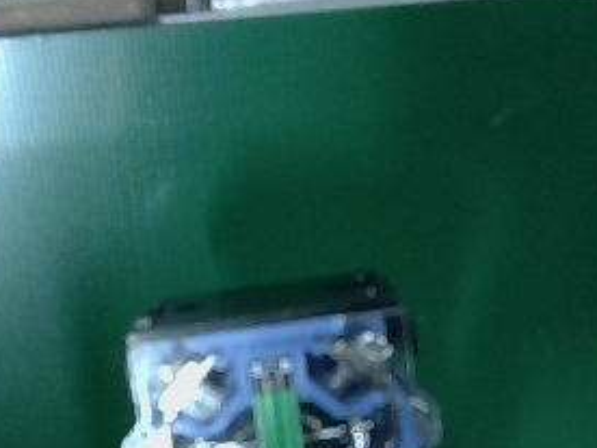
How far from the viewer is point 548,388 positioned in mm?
177

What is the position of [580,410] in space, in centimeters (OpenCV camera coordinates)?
(5.0, 3.3, 17.8)

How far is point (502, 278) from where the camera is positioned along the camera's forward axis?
0.17 m

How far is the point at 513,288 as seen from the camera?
0.564 ft

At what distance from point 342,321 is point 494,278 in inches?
2.01

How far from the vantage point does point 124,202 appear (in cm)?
16.2

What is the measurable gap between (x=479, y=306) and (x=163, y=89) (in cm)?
6.4

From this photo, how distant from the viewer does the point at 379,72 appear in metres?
0.16

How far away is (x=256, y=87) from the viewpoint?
6.35 inches

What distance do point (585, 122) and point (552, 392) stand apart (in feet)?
0.15

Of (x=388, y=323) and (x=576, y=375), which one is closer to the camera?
(x=388, y=323)

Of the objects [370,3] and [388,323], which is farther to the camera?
[370,3]

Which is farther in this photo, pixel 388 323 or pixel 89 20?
pixel 89 20

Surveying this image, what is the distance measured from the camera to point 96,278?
16.4 cm

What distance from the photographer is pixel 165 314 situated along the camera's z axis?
134mm

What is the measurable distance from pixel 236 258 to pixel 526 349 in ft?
0.17

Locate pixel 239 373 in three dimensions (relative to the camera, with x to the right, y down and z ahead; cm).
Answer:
(-0.8, 1.9, 12.6)

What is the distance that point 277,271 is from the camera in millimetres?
167

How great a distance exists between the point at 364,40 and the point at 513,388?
0.215ft

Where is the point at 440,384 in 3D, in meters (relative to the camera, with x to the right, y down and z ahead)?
(0.025, 0.028, 0.174)

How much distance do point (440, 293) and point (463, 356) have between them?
1.2cm
